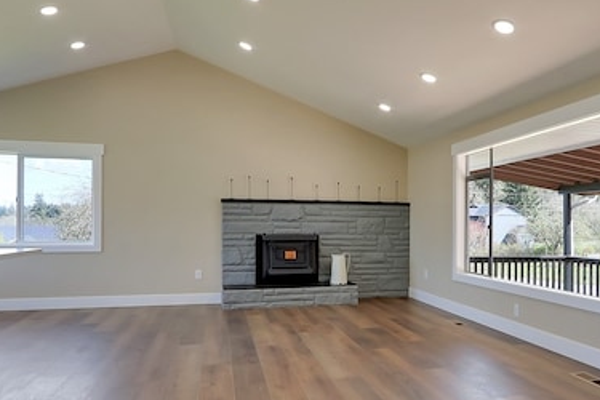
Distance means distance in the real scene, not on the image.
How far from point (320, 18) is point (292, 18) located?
1.10ft

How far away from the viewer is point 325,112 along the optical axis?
7.08 metres

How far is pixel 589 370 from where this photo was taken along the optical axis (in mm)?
3365

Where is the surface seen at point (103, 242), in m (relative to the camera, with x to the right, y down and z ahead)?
(-2.49, 0.56, 6.51)

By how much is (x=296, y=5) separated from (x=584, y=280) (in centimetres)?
344

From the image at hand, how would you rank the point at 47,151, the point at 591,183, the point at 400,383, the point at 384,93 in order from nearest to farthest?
the point at 400,383 < the point at 591,183 < the point at 384,93 < the point at 47,151

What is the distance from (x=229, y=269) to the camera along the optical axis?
21.8ft

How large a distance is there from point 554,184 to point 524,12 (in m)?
1.97

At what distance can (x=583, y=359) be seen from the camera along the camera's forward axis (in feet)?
11.7

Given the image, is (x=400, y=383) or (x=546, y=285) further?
(x=546, y=285)

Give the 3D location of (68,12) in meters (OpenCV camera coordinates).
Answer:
(-2.13, -1.73, 4.90)

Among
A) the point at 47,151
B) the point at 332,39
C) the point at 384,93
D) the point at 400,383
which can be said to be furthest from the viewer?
the point at 47,151

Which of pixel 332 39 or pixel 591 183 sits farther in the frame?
pixel 332 39

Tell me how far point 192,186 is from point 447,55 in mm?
3923

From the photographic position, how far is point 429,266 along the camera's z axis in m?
6.48

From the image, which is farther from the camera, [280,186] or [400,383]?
[280,186]

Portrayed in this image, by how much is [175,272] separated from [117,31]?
2990mm

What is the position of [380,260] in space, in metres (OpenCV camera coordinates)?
(1.20, 0.90, 7.09)

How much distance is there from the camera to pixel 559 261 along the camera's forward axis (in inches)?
175

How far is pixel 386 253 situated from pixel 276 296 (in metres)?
1.82

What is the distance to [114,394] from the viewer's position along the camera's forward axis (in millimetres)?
3199

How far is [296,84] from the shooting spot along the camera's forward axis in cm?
627

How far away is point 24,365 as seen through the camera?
3.92m
